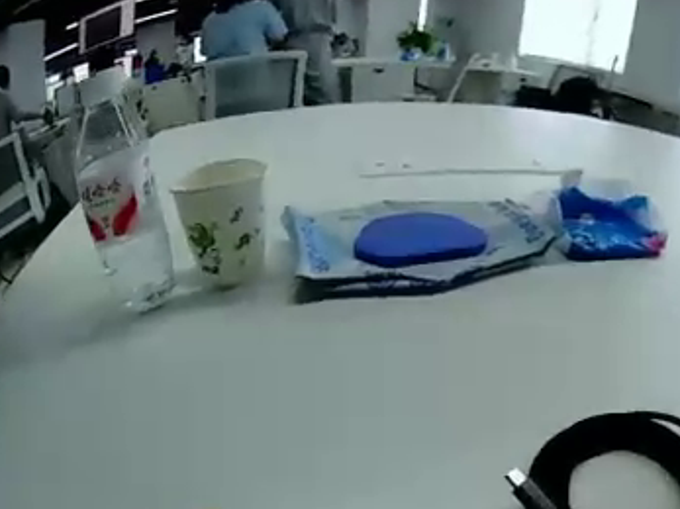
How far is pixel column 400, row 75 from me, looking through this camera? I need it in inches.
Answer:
118.8 inches
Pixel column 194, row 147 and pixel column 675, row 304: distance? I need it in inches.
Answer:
30.6 inches
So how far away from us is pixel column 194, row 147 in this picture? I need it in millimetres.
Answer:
749 millimetres
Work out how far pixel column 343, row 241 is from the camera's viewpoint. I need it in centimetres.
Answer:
34.0 centimetres
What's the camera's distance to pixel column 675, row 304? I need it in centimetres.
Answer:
25.6 centimetres
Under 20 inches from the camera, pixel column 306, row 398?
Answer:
yes
